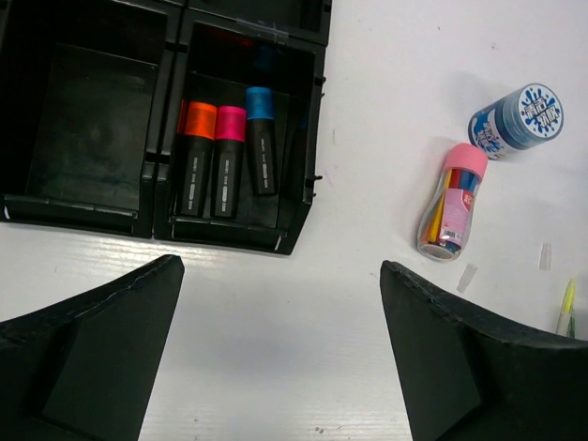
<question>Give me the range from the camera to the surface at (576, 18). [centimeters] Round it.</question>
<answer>I'd say 52 centimeters.</answer>
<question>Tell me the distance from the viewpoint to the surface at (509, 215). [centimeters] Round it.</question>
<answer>That's 44 centimeters.</answer>
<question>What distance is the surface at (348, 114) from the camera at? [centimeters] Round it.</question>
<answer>40 centimeters.</answer>
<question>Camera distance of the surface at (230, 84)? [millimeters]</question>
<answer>The surface at (230, 84) sits about 370 millimeters away.</answer>
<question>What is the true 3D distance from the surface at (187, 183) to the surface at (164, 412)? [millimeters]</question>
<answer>My estimate is 203 millimeters.</answer>
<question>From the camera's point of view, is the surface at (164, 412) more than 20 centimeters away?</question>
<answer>Yes</answer>
